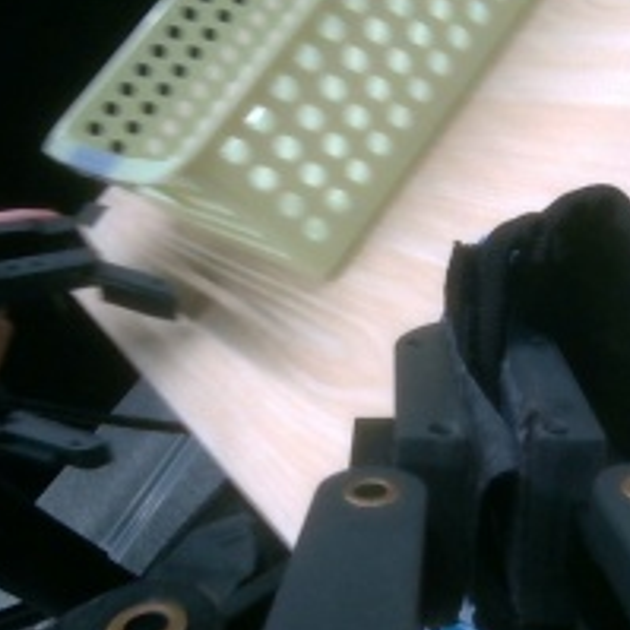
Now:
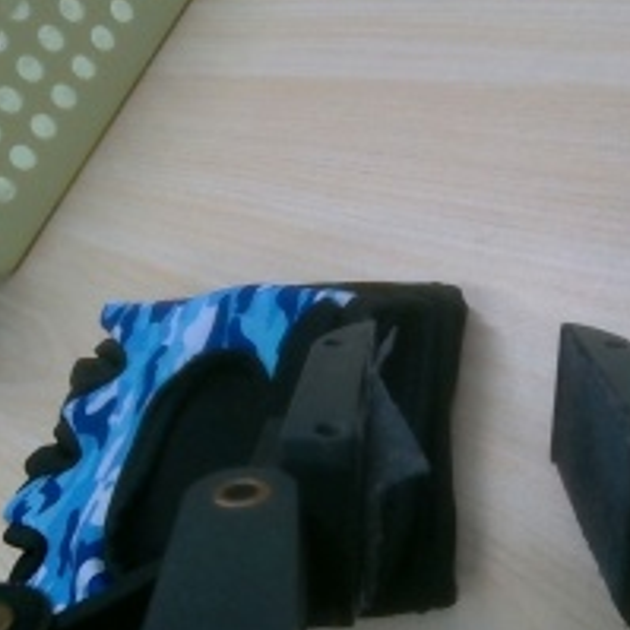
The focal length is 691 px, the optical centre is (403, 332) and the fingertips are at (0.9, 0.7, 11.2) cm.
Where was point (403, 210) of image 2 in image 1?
out of view
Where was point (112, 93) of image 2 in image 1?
[435, 114]
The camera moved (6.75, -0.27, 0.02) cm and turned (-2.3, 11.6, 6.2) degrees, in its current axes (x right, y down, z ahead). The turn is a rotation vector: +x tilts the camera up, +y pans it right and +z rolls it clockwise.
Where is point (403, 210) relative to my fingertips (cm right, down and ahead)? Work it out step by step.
Same point in image 1: out of view, so can't triangulate
Depth ≈ 18.7 cm
Right of the camera = (x - centre x) * depth / focal length = (403 - 403) * 18.7 / 691 = 0.0 cm
Down from the camera = (y - centre y) * depth / focal length = (210 - 332) * 18.7 / 691 = -3.3 cm
Offset = (right, down, depth) - fingertips = (0.0, -3.3, 18.7) - (0.9, 0.7, 11.2) = (-0.9, -4.0, 7.5) cm
Is that point where the fingertips would close? no
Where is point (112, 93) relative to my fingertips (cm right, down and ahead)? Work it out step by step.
Same point in image 1: (435, 114)
Lens distortion: small
With the camera's turn undone = (435, 114) rotated by (2.3, -11.6, -6.2) degrees = (268, 85)
Disparity in x = 268 - 112 = 156 px
Pixels from centre = 268 - 403 = -135 px
Depth = (focal length * move right - pixels from centre * move ahead) / disparity = (691 * 6.75 - (-135) * 0.02) / 156 = (4664.25 - (-2.7)) / 156 = 4666.95 / 156 = 29.9 cm
Right of the camera = (x - centre x) * depth / focal length = (112 - 403) * 29.9 / 691 = -12.6 cm
Down from the camera = (y - centre y) * depth / focal length = (93 - 332) * 29.9 / 691 = -10.3 cm
Offset = (right, down, depth) - fingertips = (-12.6, -10.3, 29.9) - (0.9, 0.7, 11.2) = (-13.5, -11.0, 18.7) cm
Is that point where the fingertips would close? no
